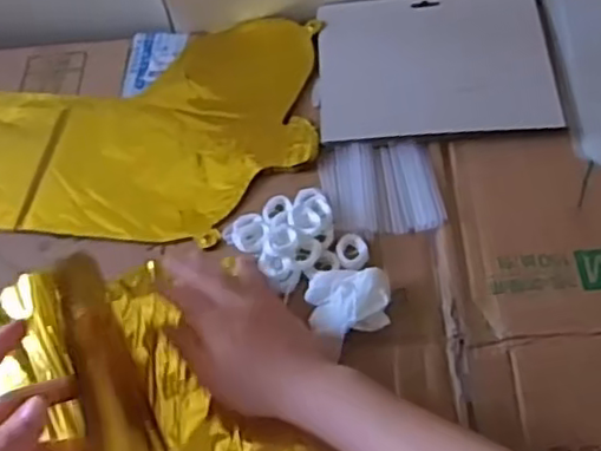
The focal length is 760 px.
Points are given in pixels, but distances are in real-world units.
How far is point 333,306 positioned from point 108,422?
17.1 cm

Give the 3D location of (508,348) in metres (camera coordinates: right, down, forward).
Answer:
(0.142, 0.084, 0.510)

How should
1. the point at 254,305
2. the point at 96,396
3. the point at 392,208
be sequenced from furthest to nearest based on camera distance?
the point at 392,208 > the point at 254,305 > the point at 96,396

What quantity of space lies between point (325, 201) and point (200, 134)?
134 millimetres

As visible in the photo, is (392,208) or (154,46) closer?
(392,208)

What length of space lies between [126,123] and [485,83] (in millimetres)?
308

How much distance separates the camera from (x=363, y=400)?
1.408 feet

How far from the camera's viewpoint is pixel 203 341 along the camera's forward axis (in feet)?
1.52

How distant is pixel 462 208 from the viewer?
576 mm

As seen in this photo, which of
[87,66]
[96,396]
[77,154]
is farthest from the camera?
[87,66]

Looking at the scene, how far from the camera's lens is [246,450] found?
495mm

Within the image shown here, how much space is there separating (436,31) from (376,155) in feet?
0.48

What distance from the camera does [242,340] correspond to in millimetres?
462

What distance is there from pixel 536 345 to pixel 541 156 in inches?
6.43

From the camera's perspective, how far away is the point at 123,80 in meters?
0.69

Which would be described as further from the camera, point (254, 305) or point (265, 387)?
point (254, 305)

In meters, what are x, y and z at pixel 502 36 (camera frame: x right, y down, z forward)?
(0.179, -0.168, 0.666)

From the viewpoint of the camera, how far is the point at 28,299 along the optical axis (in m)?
0.54

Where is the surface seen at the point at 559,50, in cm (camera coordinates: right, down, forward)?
(22.4, -15.2, 65.0)

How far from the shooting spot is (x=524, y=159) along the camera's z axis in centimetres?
59.4

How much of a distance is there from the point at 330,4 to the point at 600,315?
373 millimetres

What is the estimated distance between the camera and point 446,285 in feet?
1.78
